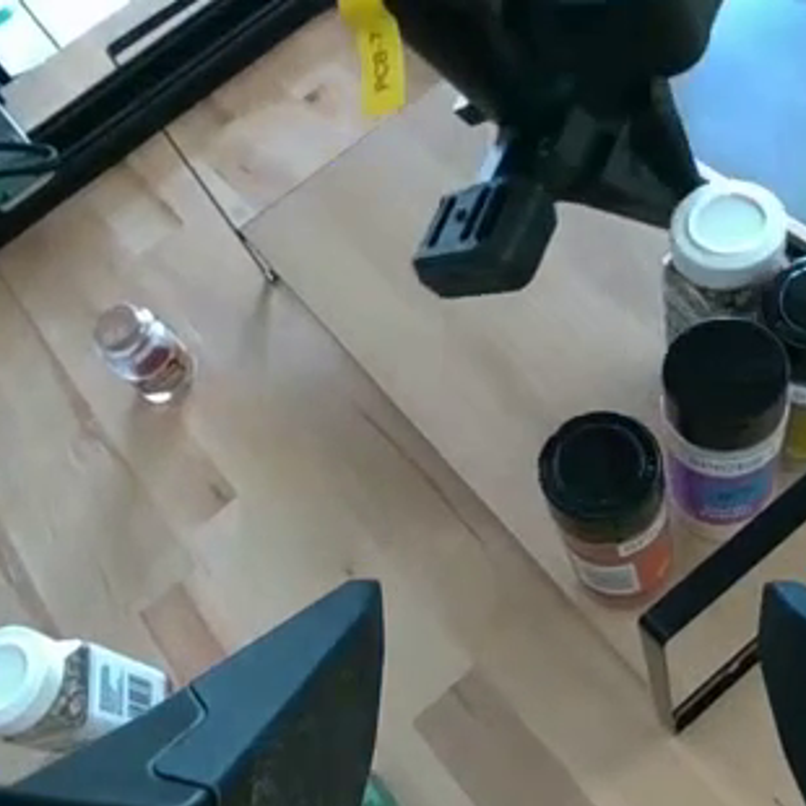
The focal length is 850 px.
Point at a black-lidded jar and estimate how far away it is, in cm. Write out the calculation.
Pixel: (599, 456)
Opposite edges: (551, 514), (664, 500)
Apparent size = √((664 - 551)² + (514 - 500)²) = 114 px
Physical size ≈ 4.1 cm
Depth = focal length × physical size / apparent size = 850 × 4.1 / 114 = 30.6 cm
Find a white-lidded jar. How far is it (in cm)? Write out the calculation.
Pixel: (50, 692)
Opposite edges: (46, 748), (73, 640)
Apparent size = √((73 - 46)² + (748 - 640)²) = 111 px
Physical size ≈ 5.0 cm
Depth = focal length × physical size / apparent size = 850 × 5.0 / 111 = 38.3 cm
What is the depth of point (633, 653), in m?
0.378
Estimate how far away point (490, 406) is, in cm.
44.8
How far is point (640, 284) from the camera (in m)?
0.461
